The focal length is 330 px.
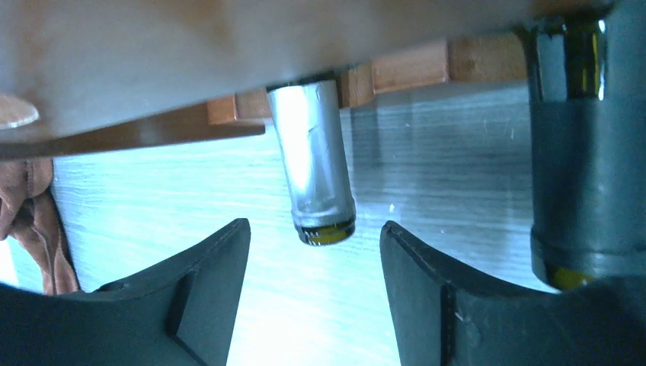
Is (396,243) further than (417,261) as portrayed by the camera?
Yes

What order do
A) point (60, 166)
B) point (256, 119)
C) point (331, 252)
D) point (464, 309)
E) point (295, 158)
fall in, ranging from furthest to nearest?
point (60, 166) > point (331, 252) > point (256, 119) > point (295, 158) > point (464, 309)

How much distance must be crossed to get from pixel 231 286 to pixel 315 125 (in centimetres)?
6.8

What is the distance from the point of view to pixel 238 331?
0.258 metres

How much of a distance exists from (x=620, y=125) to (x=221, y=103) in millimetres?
145

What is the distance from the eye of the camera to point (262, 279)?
0.230 meters

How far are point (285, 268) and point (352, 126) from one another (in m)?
0.104

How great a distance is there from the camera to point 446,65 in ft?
0.329

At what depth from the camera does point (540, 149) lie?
94 mm

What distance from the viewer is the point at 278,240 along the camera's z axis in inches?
8.43

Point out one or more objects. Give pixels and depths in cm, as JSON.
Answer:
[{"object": "rack rail", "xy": [404, 69], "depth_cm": 10.8}]

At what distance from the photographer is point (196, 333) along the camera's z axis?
0.286ft

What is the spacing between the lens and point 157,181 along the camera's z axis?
27.9 centimetres

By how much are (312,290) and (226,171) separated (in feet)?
0.325

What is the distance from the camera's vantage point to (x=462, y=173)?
14.4cm

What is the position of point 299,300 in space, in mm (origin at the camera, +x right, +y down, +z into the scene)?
(-13, 74, 215)

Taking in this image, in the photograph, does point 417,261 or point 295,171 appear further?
point 295,171

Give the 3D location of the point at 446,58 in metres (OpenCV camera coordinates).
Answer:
(0.039, -0.039, 0.100)
